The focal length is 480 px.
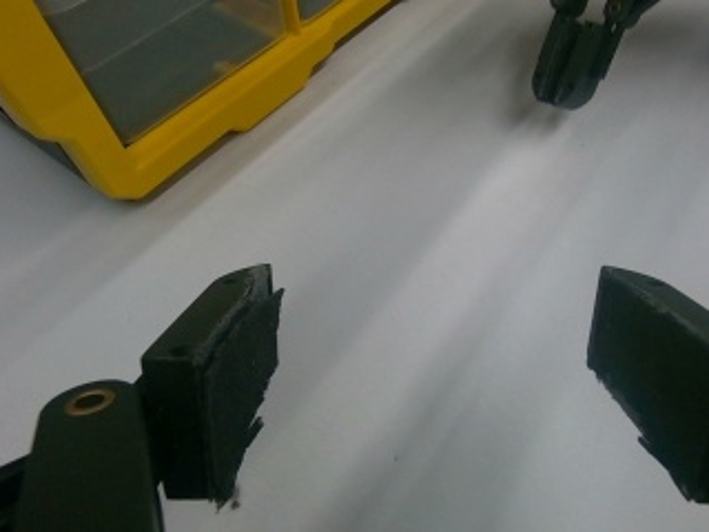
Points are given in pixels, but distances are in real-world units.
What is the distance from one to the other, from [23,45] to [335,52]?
18.5 cm

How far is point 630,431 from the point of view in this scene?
0.173 meters

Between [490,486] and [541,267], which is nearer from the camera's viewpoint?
[490,486]

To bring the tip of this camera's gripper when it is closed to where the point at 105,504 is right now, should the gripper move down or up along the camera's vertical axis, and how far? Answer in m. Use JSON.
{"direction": "down", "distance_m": 0.017}

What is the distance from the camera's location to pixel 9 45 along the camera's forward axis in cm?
16.8

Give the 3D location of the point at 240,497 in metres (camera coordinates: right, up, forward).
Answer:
(-0.040, -0.082, 0.174)

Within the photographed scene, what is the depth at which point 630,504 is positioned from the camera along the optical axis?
160 mm

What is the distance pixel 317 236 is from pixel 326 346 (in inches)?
2.27

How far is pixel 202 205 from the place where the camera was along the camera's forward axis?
0.250 m

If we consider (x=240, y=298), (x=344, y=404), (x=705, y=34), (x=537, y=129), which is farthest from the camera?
(x=705, y=34)

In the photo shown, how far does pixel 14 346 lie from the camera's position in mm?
215

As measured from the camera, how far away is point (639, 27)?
0.309m

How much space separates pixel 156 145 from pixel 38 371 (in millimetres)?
111

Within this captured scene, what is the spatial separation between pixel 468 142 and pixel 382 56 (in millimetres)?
93

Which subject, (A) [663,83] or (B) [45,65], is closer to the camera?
(B) [45,65]

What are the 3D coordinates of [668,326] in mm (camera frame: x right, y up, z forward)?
(51, -10, 75)

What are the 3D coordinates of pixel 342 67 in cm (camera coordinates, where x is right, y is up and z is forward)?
(-0.7, 12.5, 30.4)

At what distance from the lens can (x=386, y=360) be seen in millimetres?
197

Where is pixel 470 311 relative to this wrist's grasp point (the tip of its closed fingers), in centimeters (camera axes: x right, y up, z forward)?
(3.2, -1.2, 9.4)

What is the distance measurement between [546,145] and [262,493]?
218 millimetres

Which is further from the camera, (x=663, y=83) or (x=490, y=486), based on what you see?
(x=663, y=83)

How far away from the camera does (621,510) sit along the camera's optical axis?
15.9 cm

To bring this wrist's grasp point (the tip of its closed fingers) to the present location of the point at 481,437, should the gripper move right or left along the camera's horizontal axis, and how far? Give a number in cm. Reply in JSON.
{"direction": "right", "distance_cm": 2.9}

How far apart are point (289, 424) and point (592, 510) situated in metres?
0.113

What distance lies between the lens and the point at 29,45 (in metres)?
0.172

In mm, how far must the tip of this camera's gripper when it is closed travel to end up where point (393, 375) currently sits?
89

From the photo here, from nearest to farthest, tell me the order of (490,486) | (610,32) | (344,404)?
(490,486) < (344,404) < (610,32)
